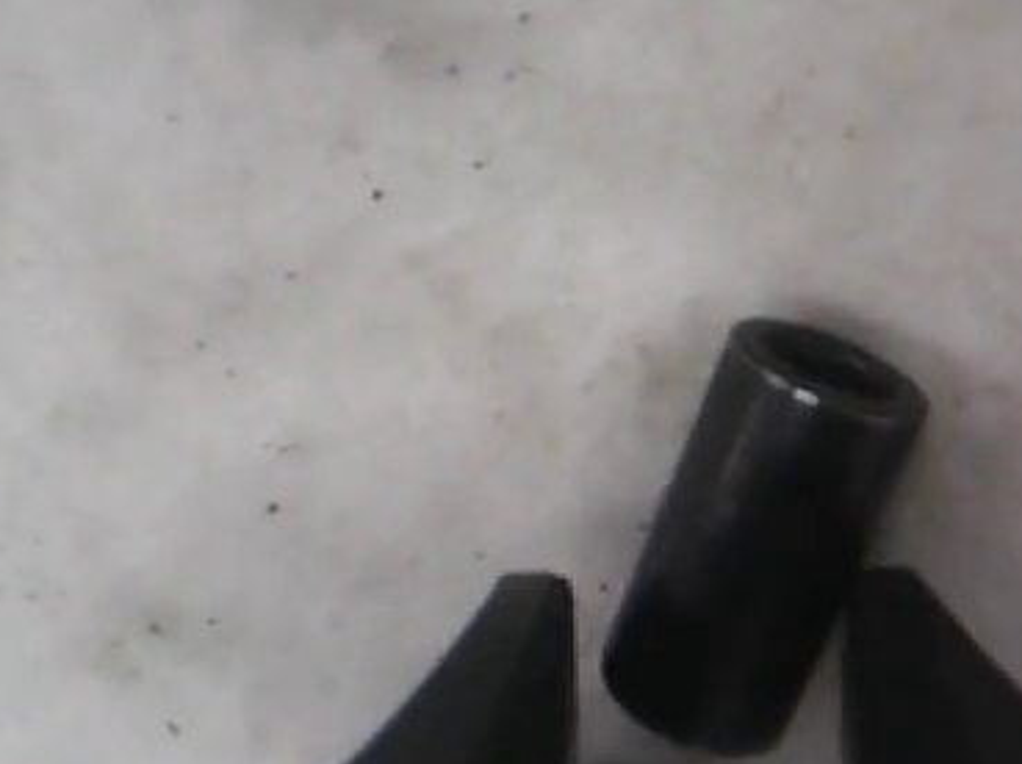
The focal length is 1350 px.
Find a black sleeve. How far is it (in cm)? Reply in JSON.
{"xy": [765, 532], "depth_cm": 10.8}
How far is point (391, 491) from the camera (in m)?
0.129
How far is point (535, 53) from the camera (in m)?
0.117
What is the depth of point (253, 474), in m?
0.131
